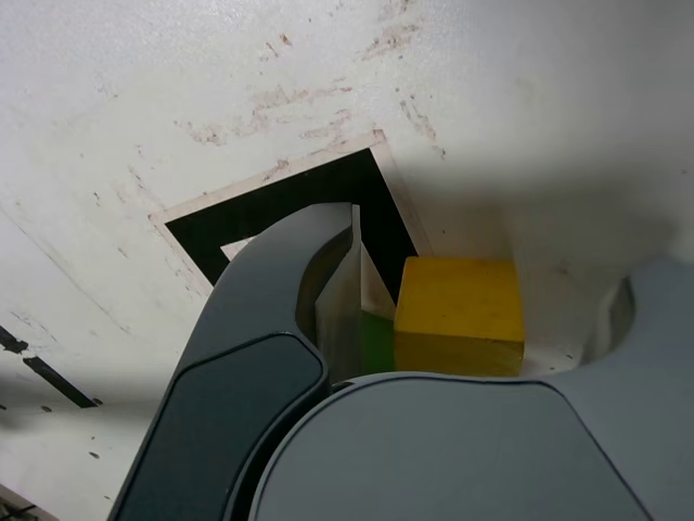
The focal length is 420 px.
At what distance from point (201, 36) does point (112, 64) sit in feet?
0.119

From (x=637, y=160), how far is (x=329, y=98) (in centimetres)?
9.4

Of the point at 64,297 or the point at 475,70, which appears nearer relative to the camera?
the point at 475,70

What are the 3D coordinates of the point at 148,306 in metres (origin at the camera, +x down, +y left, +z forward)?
(0.023, 0.102, 0.220)

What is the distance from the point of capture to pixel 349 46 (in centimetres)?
12.2

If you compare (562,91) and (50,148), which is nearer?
(562,91)

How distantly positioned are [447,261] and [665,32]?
88 mm

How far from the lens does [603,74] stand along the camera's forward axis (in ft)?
0.368

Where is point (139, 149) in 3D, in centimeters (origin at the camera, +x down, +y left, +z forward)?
(-4.3, 7.8, 16.0)

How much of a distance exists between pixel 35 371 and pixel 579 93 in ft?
1.167

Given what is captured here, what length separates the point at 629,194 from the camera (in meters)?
0.130

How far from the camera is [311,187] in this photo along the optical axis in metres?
0.155

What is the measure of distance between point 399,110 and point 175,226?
0.353 ft

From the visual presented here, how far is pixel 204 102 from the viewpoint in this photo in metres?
0.143

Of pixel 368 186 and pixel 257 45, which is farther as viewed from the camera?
pixel 368 186

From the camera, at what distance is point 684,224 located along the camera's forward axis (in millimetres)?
132

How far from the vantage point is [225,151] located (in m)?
0.153

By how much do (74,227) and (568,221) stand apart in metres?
0.208

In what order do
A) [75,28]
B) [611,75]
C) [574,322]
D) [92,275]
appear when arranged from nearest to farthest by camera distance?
[611,75] → [75,28] → [574,322] → [92,275]

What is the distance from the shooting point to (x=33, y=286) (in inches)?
9.10

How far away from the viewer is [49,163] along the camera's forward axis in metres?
0.174

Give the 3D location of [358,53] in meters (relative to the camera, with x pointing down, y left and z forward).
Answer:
(-0.061, -0.004, 0.123)

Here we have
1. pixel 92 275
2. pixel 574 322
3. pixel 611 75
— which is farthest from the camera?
pixel 92 275
